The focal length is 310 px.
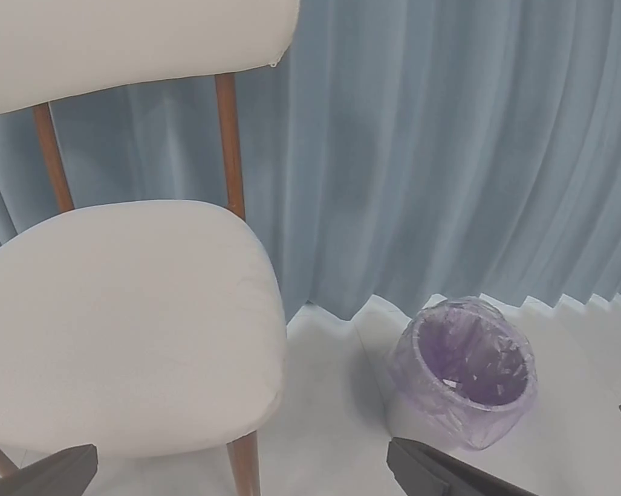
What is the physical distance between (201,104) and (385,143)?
0.340 m

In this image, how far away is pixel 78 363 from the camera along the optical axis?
0.183m

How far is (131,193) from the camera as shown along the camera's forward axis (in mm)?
574

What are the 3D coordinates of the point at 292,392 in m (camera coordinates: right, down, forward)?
(-0.032, 0.330, 0.670)

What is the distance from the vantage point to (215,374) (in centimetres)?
19.5

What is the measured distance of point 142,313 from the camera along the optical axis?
0.769ft

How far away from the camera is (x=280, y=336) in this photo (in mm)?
241

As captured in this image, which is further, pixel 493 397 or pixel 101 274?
pixel 493 397

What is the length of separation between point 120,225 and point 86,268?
9.7 centimetres

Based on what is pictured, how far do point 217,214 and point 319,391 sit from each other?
1.577ft

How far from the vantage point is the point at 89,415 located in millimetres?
155

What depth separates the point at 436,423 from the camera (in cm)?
43.2

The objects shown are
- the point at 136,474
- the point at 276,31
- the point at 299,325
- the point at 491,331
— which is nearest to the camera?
the point at 276,31

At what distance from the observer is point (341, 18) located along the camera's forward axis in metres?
0.513

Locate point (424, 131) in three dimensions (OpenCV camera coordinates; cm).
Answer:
(25.8, -26.0, 69.1)

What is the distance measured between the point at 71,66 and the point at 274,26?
247mm

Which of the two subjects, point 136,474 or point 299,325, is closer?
point 136,474

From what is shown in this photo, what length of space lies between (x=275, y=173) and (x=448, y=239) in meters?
0.430

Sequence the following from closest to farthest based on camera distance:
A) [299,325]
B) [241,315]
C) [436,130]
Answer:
[241,315], [436,130], [299,325]

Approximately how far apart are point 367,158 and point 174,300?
0.485m

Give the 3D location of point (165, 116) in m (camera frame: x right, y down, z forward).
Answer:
(-0.227, -0.226, 0.467)

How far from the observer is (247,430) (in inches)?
7.02

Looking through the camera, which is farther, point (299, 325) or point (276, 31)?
point (299, 325)
